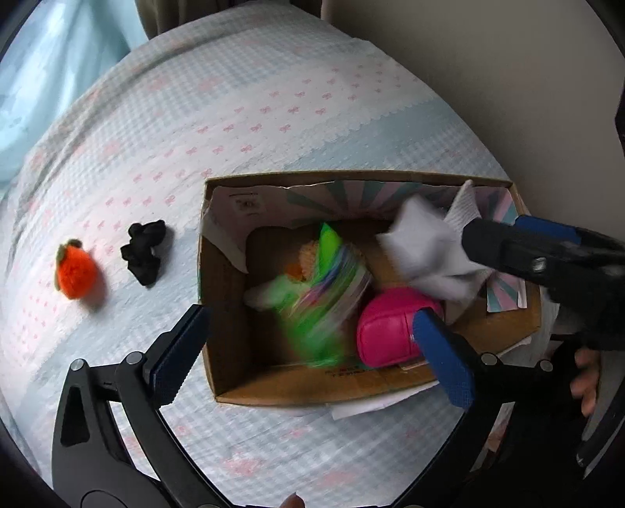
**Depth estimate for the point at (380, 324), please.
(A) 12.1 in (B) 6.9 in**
(B)

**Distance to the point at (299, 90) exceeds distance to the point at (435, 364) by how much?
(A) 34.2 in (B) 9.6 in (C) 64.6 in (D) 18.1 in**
(B)

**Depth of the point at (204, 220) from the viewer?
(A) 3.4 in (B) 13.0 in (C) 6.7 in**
(C)

